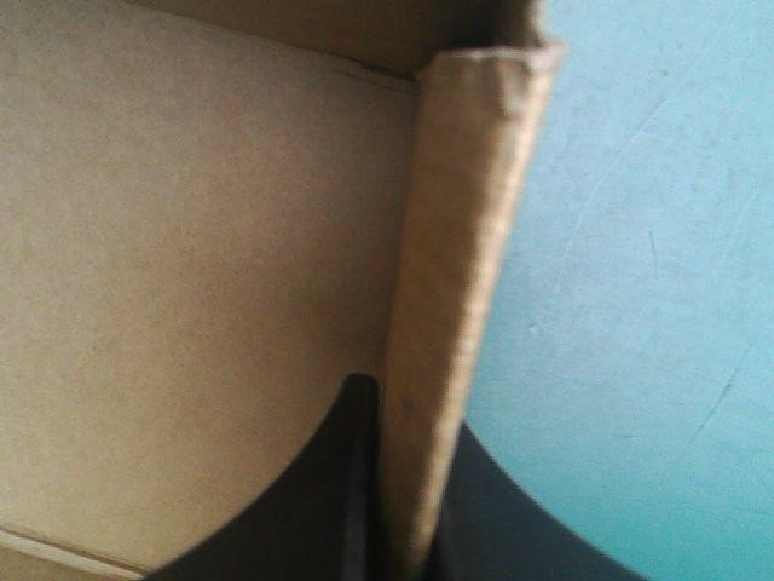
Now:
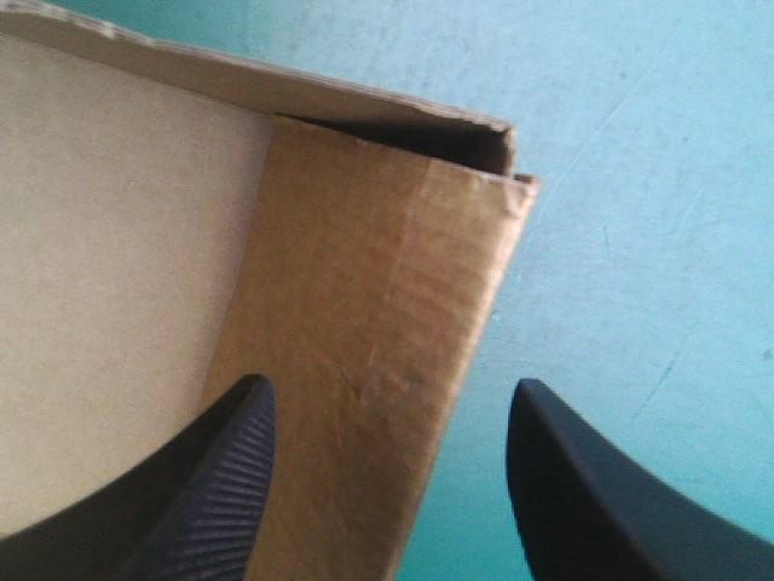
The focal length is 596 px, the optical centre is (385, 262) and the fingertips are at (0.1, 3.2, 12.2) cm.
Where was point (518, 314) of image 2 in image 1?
[558, 327]
